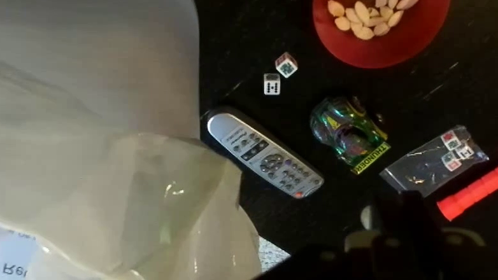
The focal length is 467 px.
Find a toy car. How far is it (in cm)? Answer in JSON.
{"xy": [347, 129], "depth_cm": 49.3}
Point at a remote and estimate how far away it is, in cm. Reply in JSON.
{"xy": [267, 155], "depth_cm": 53.3}
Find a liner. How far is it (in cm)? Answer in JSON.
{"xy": [94, 190], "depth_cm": 15.8}
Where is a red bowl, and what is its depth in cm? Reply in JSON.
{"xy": [382, 56], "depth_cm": 44.8}
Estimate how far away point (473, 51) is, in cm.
49.5
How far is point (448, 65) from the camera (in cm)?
50.2
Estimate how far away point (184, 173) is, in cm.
18.8
